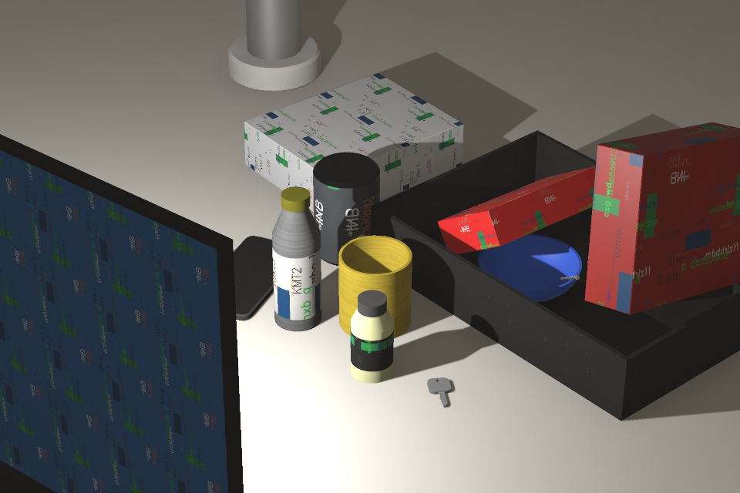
[request] What's the range from the camera to the key seen at (439, 388)? Report lengths in m. Number only.
[reply] 1.96
[request] Looking at this photo, is the bowl seen at (533, 266) or the spot at pixel (250, 58) farther from where the picture was taken?
[reply] spot at pixel (250, 58)
[request] Is it the spot at pixel (677, 239) or the spot at pixel (579, 216) that's closer to the camera?
[reply] spot at pixel (677, 239)
[request] How long would a straight line from the spot at pixel (593, 219) to the key seen at (439, 388) be? Report lengths in m. Number only.
[reply] 0.23
[request] Quick one: depth of the spot at pixel (593, 219)? Report lengths in m. Number only.
[reply] 1.92
[request] How far from the camera would you say the box seen at (519, 212) is? Report lengths in m. Number only.
[reply] 2.07
[request] How far is the bowl seen at (533, 266) located from the box seen at (519, 212)? Report lengths in m. Number only.
[reply] 0.09
